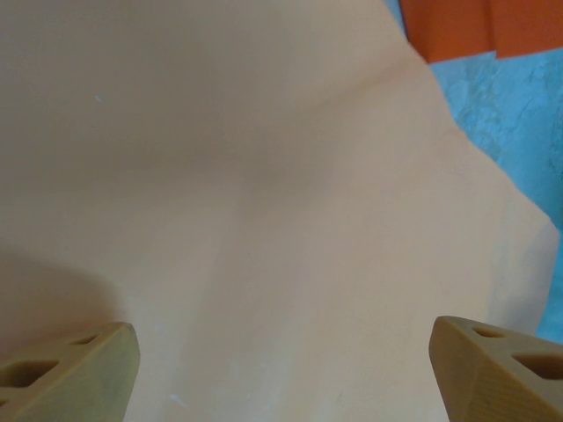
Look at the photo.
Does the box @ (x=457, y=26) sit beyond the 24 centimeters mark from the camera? nope
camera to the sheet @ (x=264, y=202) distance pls roughly 12.8 centimeters
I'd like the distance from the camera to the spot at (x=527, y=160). roughly 29.3 centimeters
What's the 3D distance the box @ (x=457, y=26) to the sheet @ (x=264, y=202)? roughly 11.5 centimeters
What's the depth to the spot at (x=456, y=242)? roughly 23.1 centimeters
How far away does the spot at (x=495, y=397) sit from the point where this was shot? roughly 6.7 centimeters
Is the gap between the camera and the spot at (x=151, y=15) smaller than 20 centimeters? yep
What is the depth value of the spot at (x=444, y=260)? roughly 22.5 centimeters
